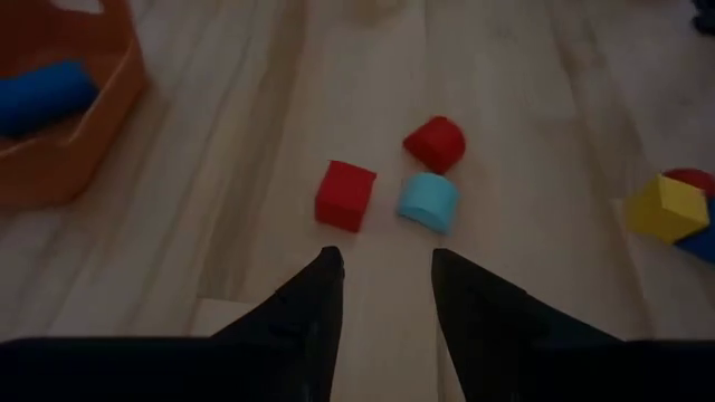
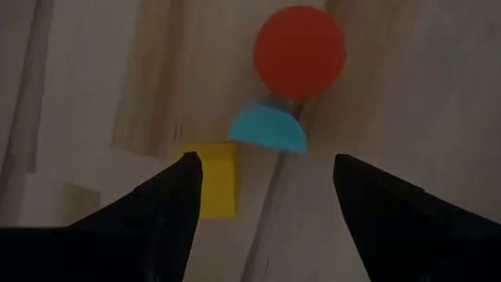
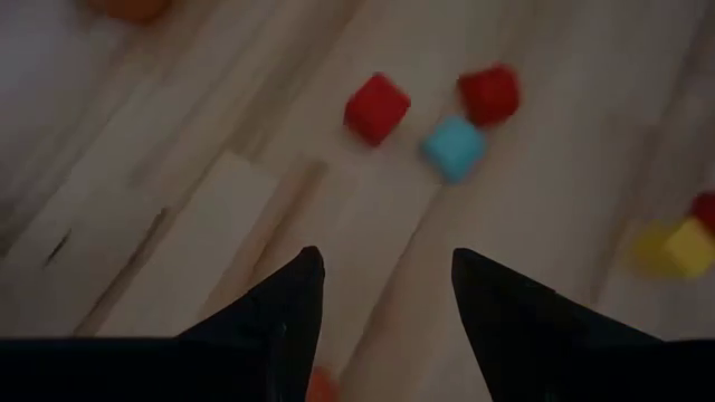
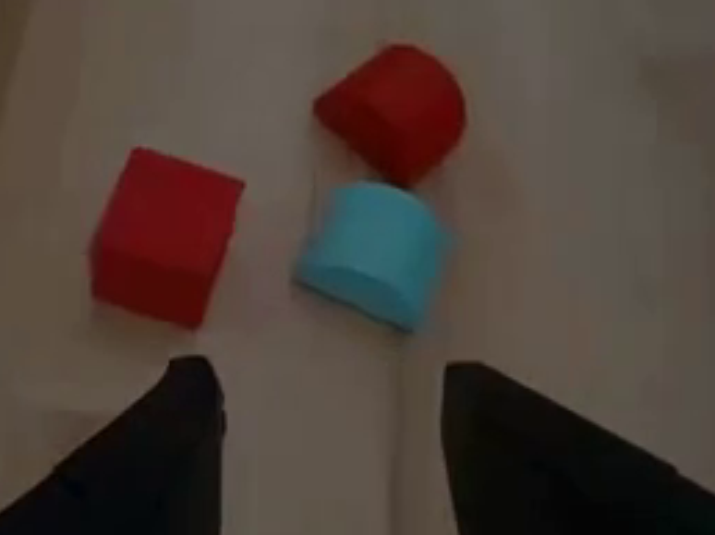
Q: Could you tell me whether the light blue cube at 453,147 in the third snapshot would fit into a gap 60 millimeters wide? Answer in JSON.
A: {"value": true}
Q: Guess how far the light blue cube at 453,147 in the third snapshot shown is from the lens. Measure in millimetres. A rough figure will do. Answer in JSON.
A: {"value_mm": 238}
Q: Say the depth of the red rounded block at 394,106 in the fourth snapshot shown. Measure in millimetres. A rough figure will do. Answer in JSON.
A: {"value_mm": 259}
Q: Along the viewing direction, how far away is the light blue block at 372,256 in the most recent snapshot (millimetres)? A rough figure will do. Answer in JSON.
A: {"value_mm": 234}
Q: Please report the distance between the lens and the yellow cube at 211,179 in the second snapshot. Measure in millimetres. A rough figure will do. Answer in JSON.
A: {"value_mm": 140}
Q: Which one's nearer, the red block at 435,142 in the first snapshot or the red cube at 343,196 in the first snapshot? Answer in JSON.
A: {"value": "red cube"}
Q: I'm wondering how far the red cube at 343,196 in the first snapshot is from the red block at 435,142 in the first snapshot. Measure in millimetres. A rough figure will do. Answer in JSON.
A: {"value_mm": 85}
